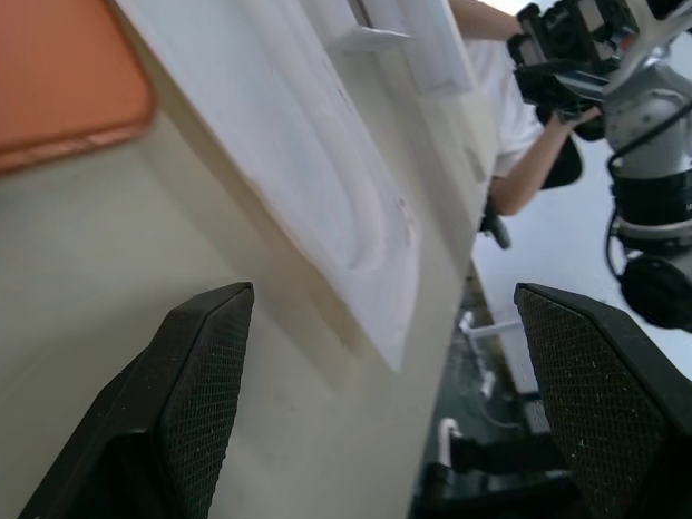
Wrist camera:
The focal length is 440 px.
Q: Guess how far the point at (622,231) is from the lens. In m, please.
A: Approximately 0.361 metres.
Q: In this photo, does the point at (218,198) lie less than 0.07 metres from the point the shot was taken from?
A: No.
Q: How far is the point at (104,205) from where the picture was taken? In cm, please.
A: Approximately 8.4 centimetres.
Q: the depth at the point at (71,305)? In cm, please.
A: Approximately 7.4 centimetres.
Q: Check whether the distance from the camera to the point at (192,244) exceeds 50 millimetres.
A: Yes.
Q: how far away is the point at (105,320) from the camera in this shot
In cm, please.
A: Approximately 7.7 centimetres.
